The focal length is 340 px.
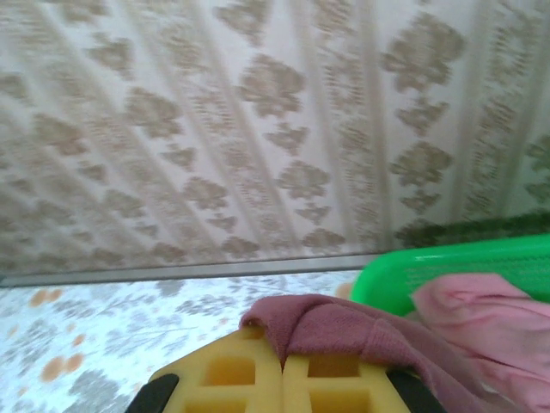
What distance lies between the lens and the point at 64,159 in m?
0.448

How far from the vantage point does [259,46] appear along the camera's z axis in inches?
11.89

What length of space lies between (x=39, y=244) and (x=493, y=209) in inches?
30.39

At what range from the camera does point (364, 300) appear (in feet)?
1.234

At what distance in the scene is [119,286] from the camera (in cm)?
62.3

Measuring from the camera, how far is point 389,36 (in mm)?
284

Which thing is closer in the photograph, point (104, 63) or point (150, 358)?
point (104, 63)

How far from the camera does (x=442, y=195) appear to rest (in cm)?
41.9

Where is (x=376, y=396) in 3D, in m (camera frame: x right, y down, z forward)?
(0.017, 0.032, 0.057)

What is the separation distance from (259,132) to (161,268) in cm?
38.1

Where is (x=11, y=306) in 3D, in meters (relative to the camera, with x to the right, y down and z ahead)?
(-0.540, 0.204, 0.673)

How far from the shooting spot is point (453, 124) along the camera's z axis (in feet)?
1.117

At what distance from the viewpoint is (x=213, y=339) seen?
50.0 centimetres

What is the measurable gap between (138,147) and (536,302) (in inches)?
19.44

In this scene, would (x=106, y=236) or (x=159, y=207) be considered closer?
(x=159, y=207)

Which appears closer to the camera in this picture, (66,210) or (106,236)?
(66,210)

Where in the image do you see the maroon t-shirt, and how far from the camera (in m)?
(361, 331), 0.072 m

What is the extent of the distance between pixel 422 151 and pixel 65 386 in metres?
0.620

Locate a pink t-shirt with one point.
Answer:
[481, 314]

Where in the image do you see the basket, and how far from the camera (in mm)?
(430,271), 392 mm
